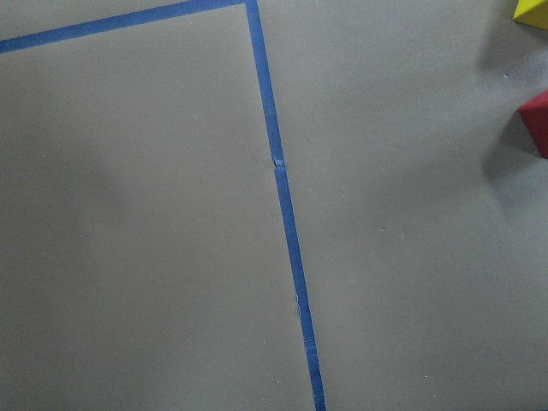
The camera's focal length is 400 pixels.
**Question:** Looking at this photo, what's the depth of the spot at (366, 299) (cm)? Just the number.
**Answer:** 34.3

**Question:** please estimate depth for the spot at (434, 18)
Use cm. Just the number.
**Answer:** 30.8

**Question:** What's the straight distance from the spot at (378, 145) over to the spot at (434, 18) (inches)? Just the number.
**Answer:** 4.1

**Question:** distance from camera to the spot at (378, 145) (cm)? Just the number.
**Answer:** 32.4

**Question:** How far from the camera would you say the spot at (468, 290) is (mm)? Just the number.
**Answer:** 338

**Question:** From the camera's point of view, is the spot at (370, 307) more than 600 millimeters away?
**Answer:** nope

